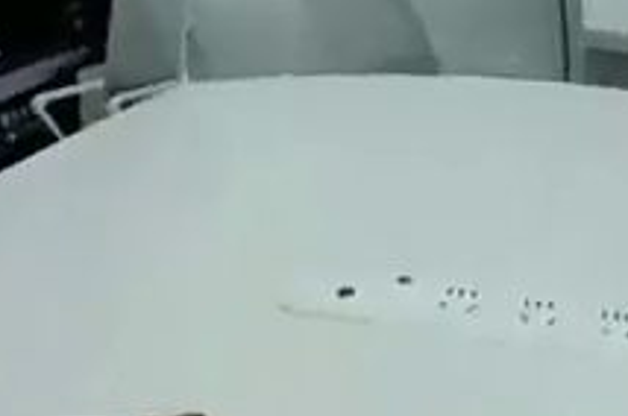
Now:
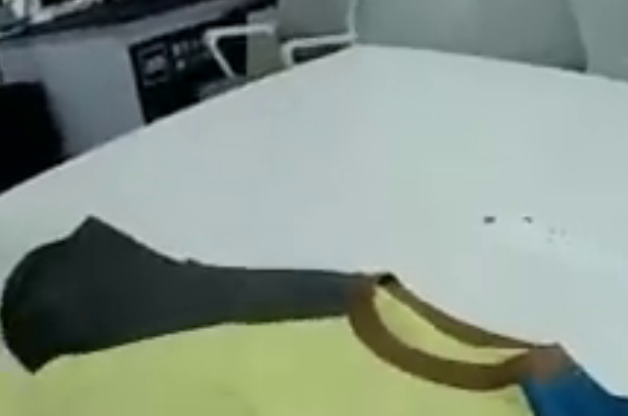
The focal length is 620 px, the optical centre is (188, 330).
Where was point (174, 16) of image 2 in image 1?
[0, 84]
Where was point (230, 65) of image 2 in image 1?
[61, 129]
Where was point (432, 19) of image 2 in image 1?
[272, 50]
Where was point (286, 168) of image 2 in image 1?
[68, 253]
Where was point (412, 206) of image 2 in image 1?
[233, 286]
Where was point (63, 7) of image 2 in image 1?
out of view
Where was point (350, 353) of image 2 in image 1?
out of view
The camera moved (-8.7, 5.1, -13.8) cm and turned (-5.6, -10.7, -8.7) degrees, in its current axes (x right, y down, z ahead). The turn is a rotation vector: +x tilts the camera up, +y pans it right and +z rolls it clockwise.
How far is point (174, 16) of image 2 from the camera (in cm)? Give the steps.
In image 1: (0, 84)
Lens distortion: too large to triangulate
Depth ≈ 209.6 cm
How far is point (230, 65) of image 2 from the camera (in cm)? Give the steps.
In image 1: (61, 129)
Lens distortion: too large to triangulate
Depth ≈ 222.4 cm
